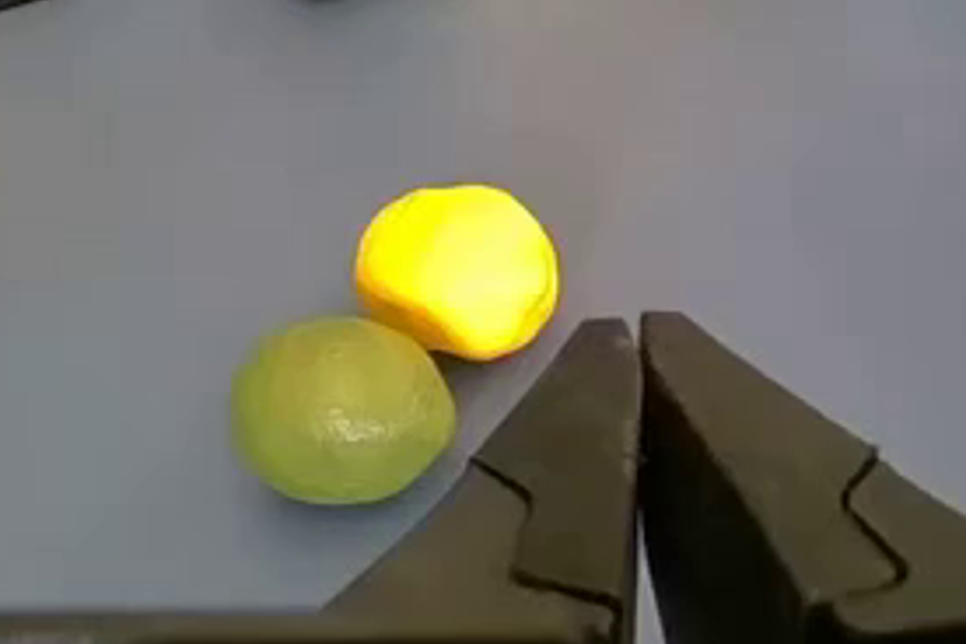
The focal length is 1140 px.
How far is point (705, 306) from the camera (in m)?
0.342
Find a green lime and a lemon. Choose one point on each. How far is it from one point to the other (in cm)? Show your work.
Green lime: at (344, 411), depth ≈ 28.7 cm
Lemon: at (453, 253), depth ≈ 31.8 cm
Offset across the image ≈ 4.6 cm
Depth offset = 31.8 − 28.7 = 3.1 cm
Straight-line distance = √(offset across the image² + depth offset²) = √(4.6² + 3.1²) = 5.5 cm
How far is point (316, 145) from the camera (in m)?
0.461
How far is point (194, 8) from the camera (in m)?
0.595
